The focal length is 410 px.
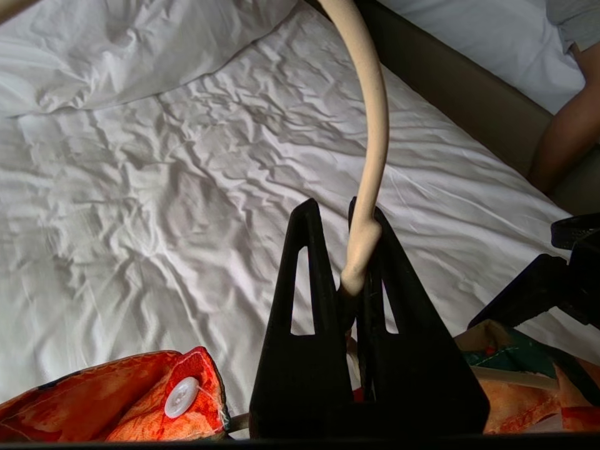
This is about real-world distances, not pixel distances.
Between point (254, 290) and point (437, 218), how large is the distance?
29.2 centimetres

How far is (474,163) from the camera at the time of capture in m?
0.681

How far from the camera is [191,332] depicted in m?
0.499

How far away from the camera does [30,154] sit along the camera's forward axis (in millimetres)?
690

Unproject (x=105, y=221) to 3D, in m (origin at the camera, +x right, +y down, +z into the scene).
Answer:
(-0.294, -0.005, 0.606)

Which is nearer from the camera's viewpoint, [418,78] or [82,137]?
[82,137]

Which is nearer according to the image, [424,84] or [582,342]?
[582,342]

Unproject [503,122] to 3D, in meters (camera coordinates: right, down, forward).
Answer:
(0.699, -0.352, 1.387)

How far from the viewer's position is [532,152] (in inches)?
52.01

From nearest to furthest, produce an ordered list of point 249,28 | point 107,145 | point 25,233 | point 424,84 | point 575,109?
1. point 25,233
2. point 107,145
3. point 249,28
4. point 575,109
5. point 424,84

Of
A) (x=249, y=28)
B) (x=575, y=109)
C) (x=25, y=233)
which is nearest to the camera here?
(x=25, y=233)

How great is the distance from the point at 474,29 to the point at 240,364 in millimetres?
1319

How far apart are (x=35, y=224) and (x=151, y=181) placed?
0.179m

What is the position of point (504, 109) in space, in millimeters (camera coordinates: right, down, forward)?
(687, -388, 1355)

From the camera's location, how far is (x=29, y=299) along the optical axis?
1.710ft

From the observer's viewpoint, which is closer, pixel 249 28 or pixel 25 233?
pixel 25 233

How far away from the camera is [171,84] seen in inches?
31.34

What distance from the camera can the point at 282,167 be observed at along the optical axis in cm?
67.3

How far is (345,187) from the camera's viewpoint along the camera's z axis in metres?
0.644

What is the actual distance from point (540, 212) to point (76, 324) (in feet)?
2.219

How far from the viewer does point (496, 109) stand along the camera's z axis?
139.1cm

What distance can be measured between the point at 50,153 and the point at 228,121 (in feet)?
1.019

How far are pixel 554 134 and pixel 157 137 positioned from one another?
1.009 m
